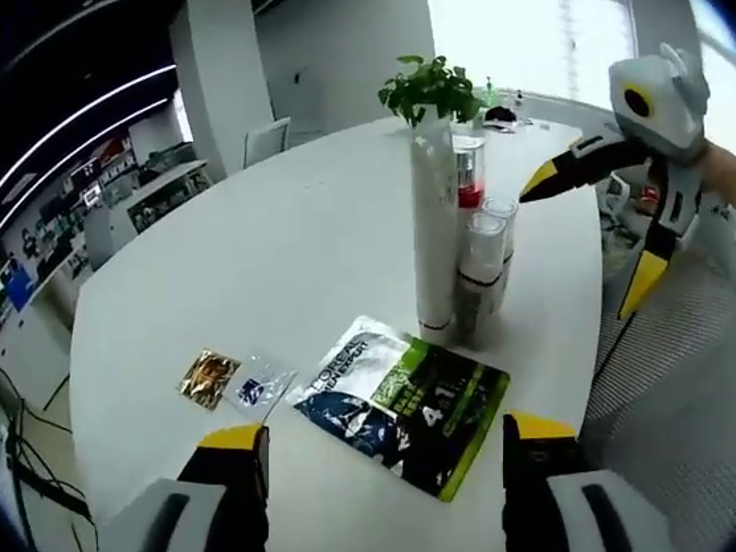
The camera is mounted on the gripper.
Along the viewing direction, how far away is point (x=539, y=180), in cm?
20.3 cm

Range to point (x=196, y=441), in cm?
19.4 cm

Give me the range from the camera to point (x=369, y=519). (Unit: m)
0.137 m

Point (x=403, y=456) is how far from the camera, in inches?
6.7 in

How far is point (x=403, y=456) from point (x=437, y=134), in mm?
213 mm

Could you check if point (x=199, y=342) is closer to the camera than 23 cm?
no

